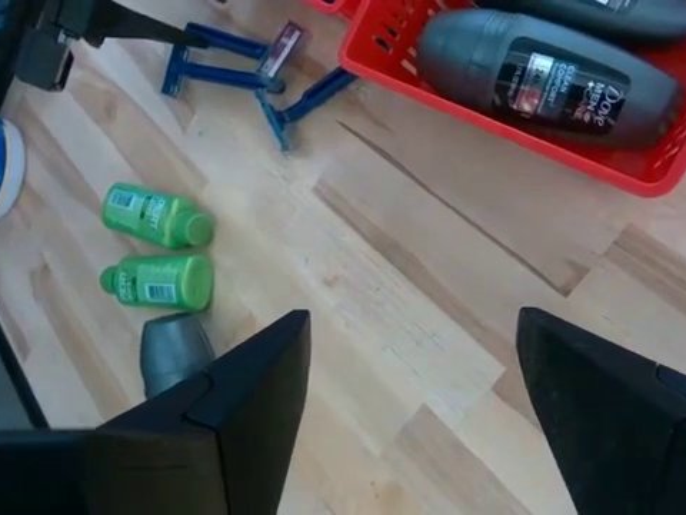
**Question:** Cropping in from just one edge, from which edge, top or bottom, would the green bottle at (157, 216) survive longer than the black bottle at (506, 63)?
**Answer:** top

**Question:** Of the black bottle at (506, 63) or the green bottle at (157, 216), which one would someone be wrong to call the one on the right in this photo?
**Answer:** the green bottle

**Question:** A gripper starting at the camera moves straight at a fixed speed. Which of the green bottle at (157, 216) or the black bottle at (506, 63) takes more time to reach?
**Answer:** the green bottle

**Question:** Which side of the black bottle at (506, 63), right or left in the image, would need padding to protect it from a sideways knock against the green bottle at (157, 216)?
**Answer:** left

